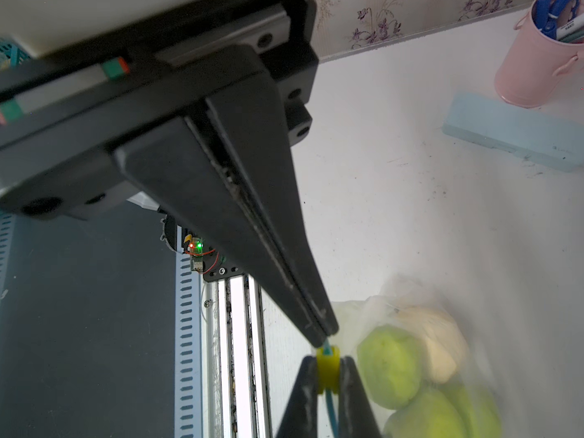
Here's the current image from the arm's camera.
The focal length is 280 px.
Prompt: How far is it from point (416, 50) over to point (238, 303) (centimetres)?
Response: Estimated: 52.8 centimetres.

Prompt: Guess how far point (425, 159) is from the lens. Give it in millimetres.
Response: Maybe 430 millimetres.

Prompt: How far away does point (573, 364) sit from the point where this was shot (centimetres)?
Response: Roughly 30.7 centimetres.

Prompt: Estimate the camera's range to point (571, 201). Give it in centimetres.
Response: I'd estimate 35.9 centimetres.

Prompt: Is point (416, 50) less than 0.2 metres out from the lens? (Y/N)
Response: N

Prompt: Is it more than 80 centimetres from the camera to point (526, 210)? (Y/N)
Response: N

